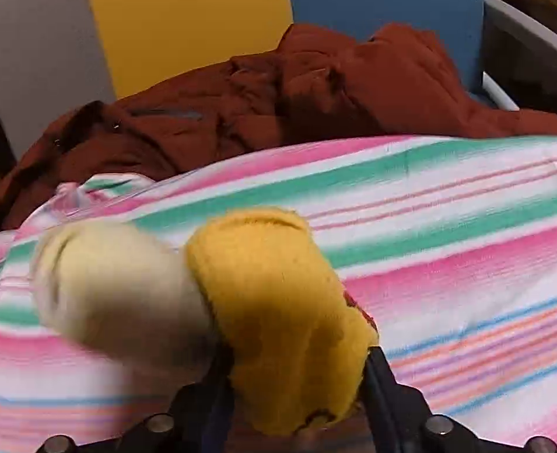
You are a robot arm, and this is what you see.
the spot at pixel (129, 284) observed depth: 3 inches
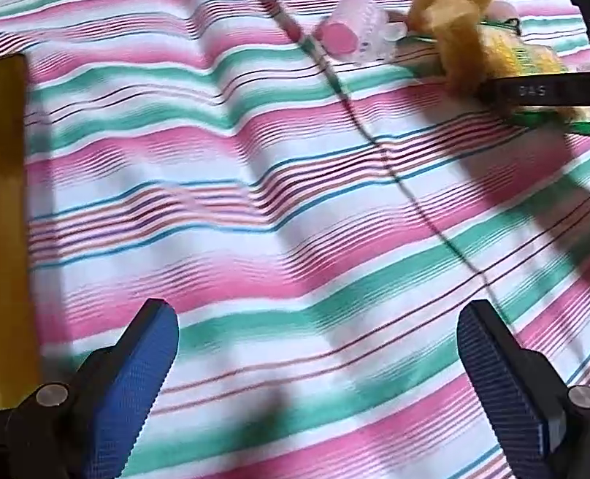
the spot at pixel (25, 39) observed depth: 10 inches
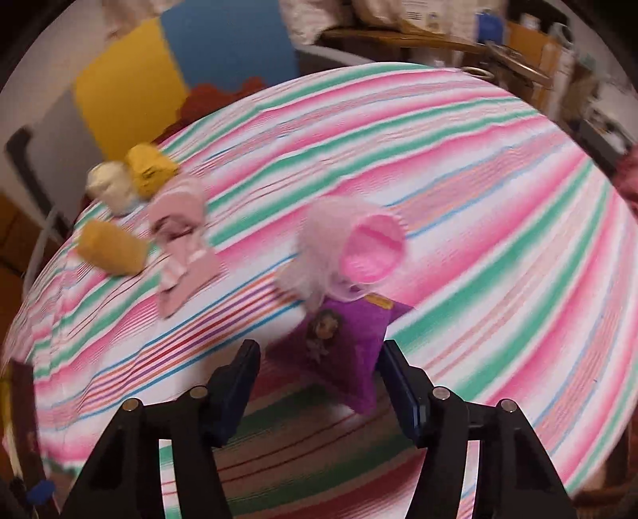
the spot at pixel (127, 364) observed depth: 6 inches
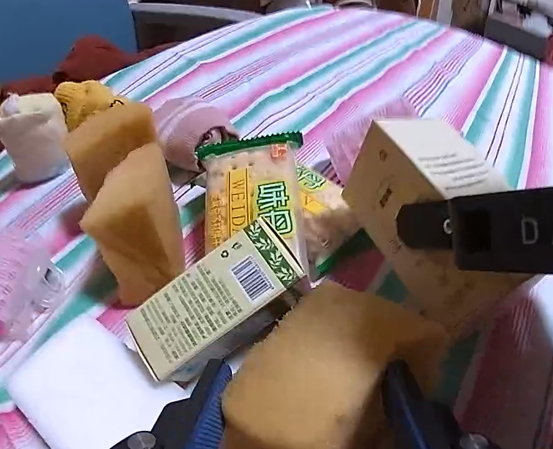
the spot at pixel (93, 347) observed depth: 6 inches
